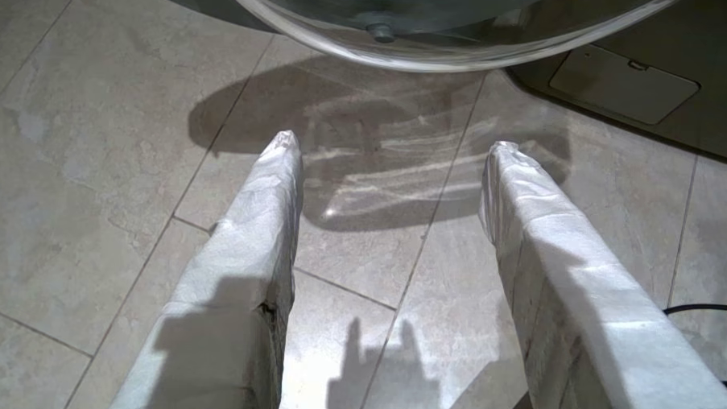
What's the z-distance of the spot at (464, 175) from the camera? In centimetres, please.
78.9 centimeters
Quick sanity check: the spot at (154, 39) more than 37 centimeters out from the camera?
yes
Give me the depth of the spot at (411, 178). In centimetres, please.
78.4 centimeters
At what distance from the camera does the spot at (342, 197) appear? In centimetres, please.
77.0 centimeters
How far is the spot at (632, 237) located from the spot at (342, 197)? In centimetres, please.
41.7 centimeters
